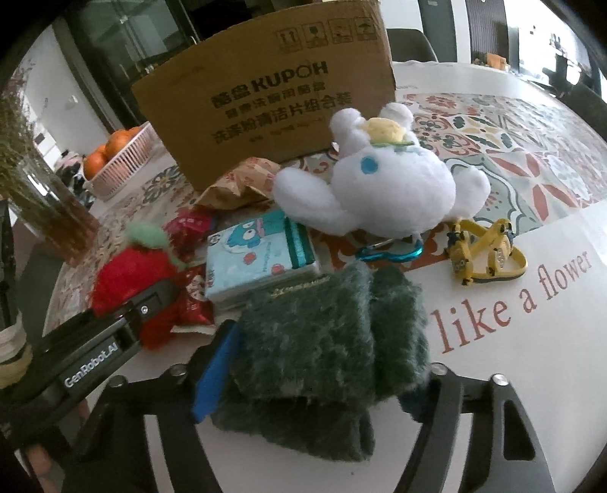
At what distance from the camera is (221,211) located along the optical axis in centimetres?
20.2

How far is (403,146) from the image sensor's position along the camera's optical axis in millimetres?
113

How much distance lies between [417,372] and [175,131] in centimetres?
25.1

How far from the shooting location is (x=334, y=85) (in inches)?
6.28

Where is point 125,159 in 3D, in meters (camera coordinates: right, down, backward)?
(-0.403, -0.227, -0.364)

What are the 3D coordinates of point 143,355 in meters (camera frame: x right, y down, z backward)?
(-0.137, 0.080, -0.150)

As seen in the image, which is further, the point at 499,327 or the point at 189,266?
the point at 189,266

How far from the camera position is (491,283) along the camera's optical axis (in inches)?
4.46

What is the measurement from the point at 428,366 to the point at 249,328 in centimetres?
8.1

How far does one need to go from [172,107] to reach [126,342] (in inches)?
7.58

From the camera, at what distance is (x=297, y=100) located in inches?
6.66

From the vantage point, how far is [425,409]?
0.06 meters

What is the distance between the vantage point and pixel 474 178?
0.12m

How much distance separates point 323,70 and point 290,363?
0.688 feet

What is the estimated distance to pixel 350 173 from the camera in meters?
0.12

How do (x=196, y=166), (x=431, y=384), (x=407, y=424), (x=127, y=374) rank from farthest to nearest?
(x=196, y=166) > (x=127, y=374) > (x=407, y=424) > (x=431, y=384)

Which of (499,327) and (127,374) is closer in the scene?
(499,327)

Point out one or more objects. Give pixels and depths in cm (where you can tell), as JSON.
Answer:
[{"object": "folded dark green fuzzy cloth", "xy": [326, 341], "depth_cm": 8.8}, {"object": "yellow minion keychain", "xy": [482, 254], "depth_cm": 12.4}, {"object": "white plush bunny", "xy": [383, 182], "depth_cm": 10.8}, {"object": "blue carabiner", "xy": [390, 254]}, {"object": "strawberry plush", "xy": [128, 269], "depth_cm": 11.6}, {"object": "blue cartoon tissue pack", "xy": [258, 258], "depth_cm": 13.4}]
